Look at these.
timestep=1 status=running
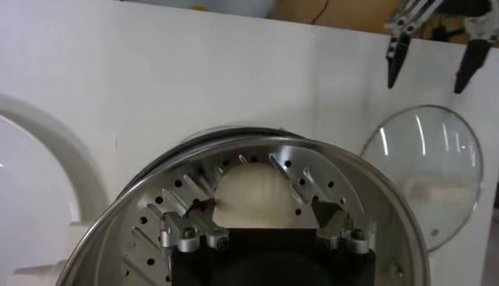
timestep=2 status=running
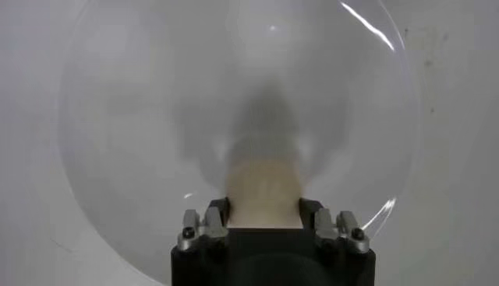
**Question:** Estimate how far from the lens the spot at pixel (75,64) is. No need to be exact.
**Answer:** Around 22cm.

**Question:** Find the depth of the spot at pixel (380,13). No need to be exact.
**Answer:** Estimated at 24cm.

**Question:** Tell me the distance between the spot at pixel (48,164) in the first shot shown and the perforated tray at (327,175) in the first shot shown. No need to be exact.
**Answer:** Estimated: 34cm.

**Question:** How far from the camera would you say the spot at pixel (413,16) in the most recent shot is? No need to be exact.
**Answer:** Looks like 25cm.

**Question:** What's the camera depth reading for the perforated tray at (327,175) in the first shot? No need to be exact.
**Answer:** Estimated at 26cm.

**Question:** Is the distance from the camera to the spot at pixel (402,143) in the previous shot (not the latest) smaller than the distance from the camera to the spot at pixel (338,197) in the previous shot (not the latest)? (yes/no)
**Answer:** no

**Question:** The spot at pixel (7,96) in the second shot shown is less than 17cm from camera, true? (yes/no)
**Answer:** no

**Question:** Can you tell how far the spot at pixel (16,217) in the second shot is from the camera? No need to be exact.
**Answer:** Close to 22cm.

